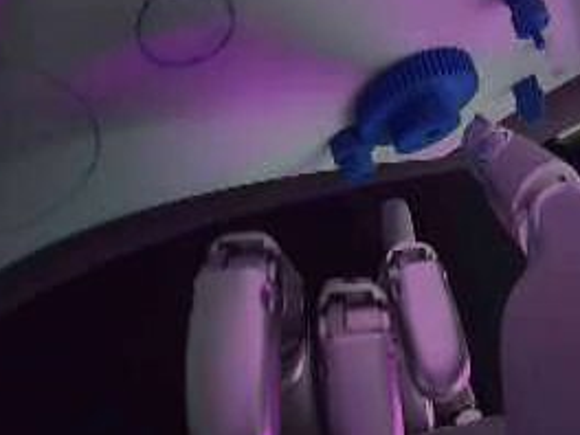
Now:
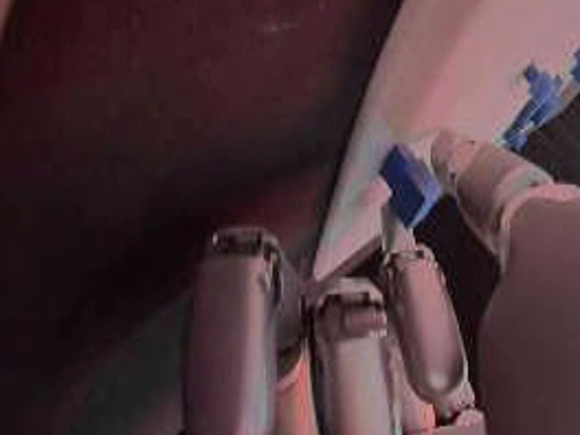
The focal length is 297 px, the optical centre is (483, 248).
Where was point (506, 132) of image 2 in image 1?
[338, 134]
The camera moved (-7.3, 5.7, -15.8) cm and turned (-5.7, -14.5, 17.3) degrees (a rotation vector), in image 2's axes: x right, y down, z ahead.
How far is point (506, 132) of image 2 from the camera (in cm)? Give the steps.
Match in image 1: (338, 134)
Lens distortion: too large to triangulate
Depth ≈ 30.1 cm
